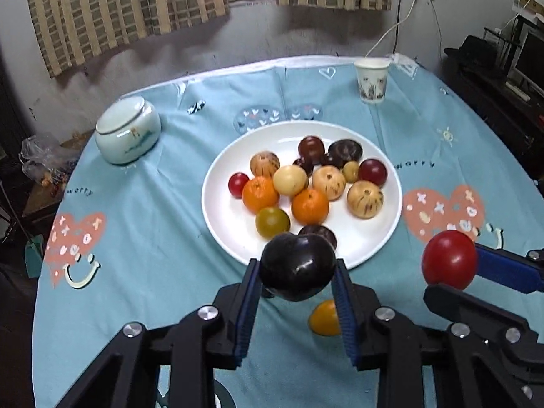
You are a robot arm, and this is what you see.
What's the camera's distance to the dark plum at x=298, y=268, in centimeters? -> Somewhere near 10.3cm.
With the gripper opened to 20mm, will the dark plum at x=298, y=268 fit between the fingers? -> Nope
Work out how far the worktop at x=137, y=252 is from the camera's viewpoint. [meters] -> I'd estimate 0.292m.
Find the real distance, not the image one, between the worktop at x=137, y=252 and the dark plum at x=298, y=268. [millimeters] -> Close to 288mm.
